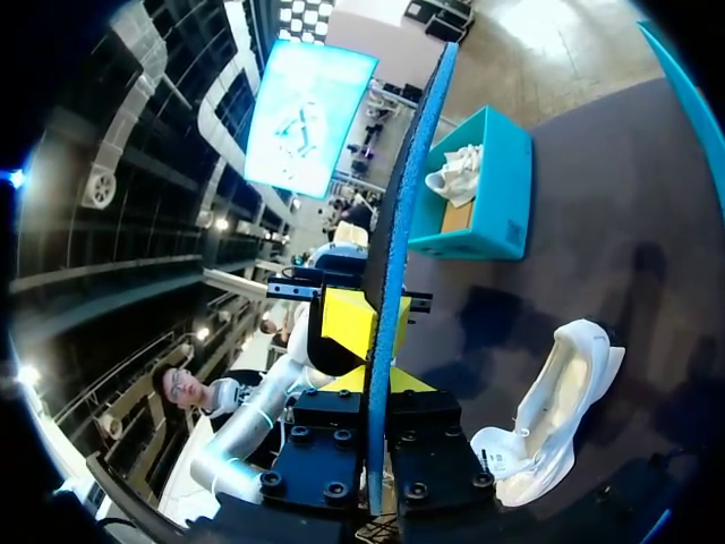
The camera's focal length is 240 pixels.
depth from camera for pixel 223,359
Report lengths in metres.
Around 5.76 m.
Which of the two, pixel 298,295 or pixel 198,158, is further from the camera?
Pixel 198,158.
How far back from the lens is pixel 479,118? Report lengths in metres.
Around 0.40 m.
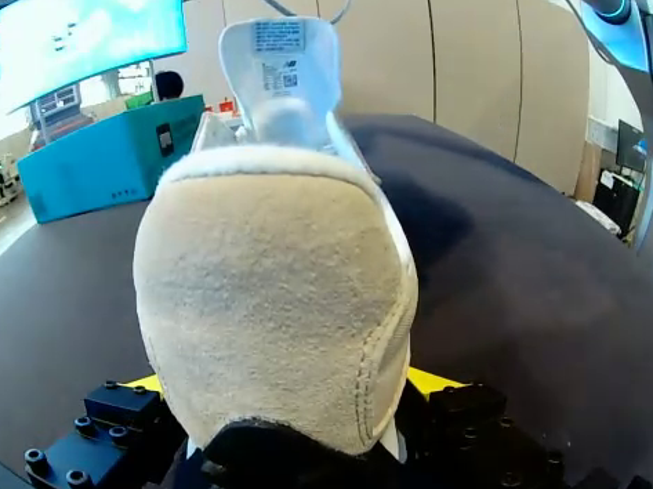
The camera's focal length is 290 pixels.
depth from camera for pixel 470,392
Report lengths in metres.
Around 0.07 m.
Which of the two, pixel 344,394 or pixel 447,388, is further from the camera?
Pixel 447,388.
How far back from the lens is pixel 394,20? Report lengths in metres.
Around 1.61 m.
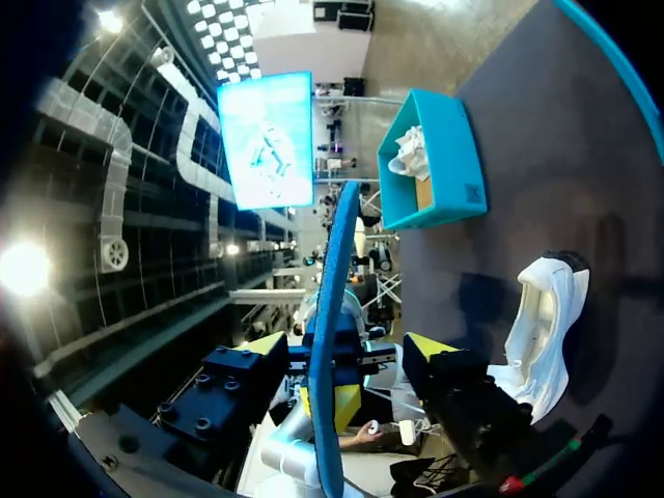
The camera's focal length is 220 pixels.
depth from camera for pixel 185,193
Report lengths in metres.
Around 3.92 m.
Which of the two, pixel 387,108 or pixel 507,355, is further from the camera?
Pixel 387,108.
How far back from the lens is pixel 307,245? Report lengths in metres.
Around 6.93 m.
